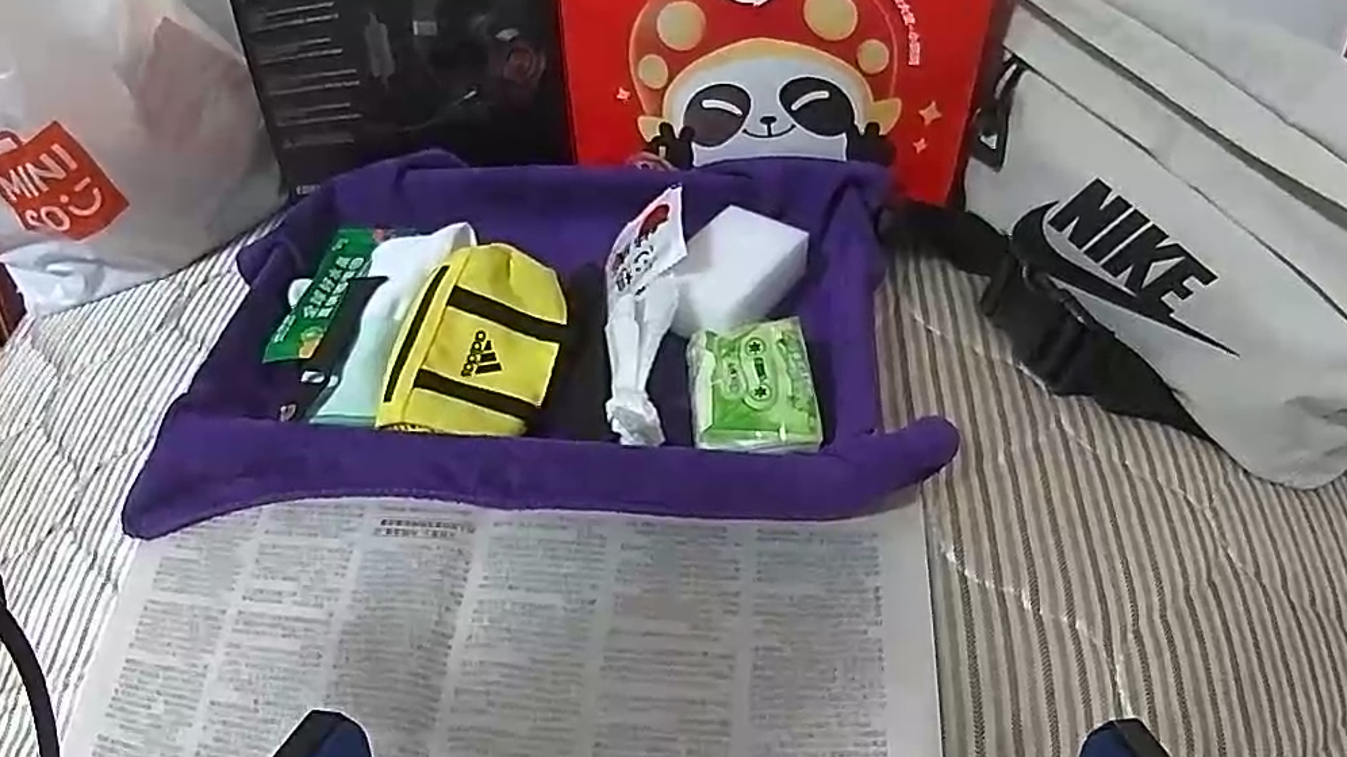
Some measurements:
If I add a logo on one half, which half keeps it off the part of the white bag at (96, 134), right or left?
right

Splitting the image with a vertical line between the yellow pouch at (472, 360) and the white sponge at (743, 261), is the white sponge at (743, 261) in the left or right part?
right

